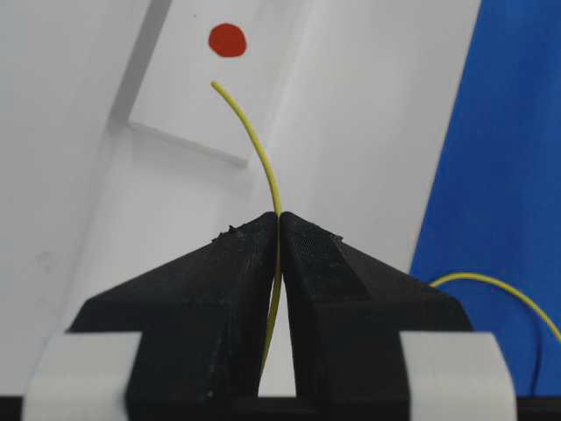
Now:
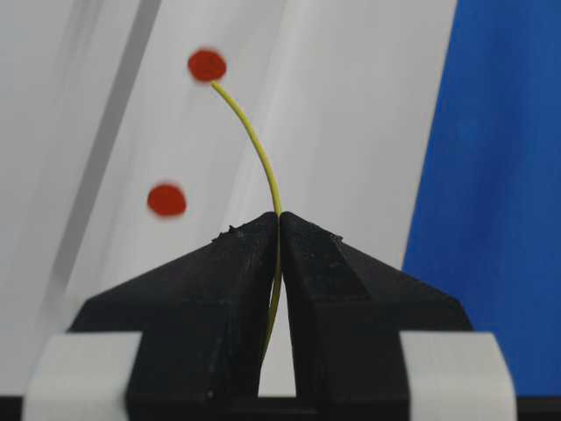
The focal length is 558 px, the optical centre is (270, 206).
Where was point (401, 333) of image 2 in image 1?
on the gripper
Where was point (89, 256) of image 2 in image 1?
[153, 86]
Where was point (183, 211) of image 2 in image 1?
[243, 51]
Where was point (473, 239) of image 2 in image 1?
[513, 111]
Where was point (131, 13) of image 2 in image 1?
out of view
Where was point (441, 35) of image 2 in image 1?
out of view
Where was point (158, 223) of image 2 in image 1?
[218, 60]
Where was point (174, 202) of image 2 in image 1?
[235, 41]
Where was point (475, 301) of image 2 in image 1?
[512, 169]
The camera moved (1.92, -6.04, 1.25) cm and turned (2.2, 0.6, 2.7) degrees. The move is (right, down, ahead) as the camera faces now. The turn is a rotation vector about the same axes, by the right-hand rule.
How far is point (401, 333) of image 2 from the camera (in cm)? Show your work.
Match in image 1: it moves with the camera, so can't triangulate
Depth by eye: about 7.2 cm
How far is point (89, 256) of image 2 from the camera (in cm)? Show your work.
Match in image 1: (153, 86)
Lens distortion: small
With the camera's turn undone = (153, 86) rotated by (-2.2, -0.6, -2.7) degrees = (143, 114)
Parallax in y = 114 - 256 = -142 px
Pixels from centre = 114 - 206 = -92 px
Depth = (focal length * move down - pixels from centre * move ahead) / parallax = (558 * (-6.04) - (-92) * 1.25) / (-142) = (-3370.32 - (-115)) / (-142) = -3255.32 / (-142) = 22.9 cm
